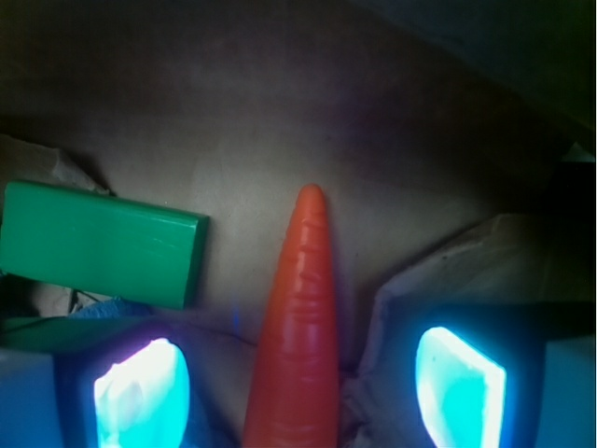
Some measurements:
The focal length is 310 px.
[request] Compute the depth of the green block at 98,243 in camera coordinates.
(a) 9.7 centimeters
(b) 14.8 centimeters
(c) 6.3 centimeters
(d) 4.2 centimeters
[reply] a
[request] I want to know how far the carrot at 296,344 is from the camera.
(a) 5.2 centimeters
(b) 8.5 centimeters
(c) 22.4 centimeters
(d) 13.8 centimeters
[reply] b
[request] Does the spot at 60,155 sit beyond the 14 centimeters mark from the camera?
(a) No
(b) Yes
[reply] a
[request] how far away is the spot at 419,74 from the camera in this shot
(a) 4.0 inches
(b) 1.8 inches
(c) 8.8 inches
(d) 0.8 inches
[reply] a
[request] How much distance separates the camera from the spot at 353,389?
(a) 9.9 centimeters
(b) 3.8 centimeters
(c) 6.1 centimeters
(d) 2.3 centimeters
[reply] a
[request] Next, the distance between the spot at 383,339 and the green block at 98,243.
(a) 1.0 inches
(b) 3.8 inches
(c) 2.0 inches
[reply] b
